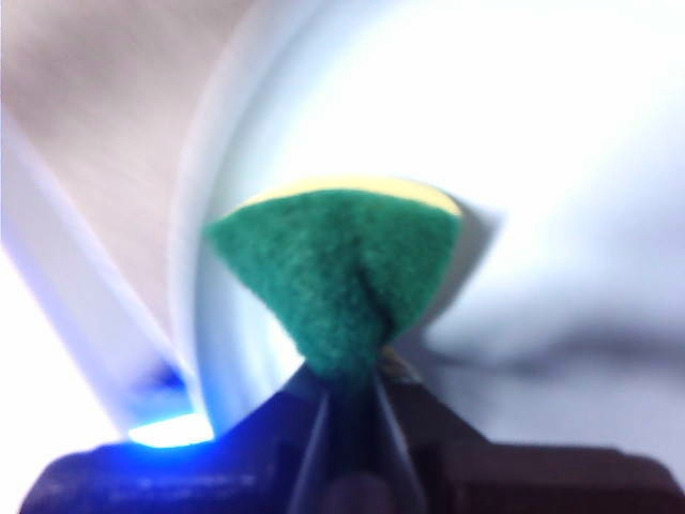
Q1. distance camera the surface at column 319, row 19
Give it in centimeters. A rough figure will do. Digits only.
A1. 14

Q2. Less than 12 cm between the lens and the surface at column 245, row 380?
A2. No.

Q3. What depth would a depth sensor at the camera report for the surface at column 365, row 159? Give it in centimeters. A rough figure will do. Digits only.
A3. 15

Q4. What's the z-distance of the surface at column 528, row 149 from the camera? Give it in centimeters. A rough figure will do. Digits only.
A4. 14

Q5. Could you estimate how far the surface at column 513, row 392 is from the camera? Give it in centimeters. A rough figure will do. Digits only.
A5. 17

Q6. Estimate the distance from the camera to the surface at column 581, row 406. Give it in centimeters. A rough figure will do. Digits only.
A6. 17

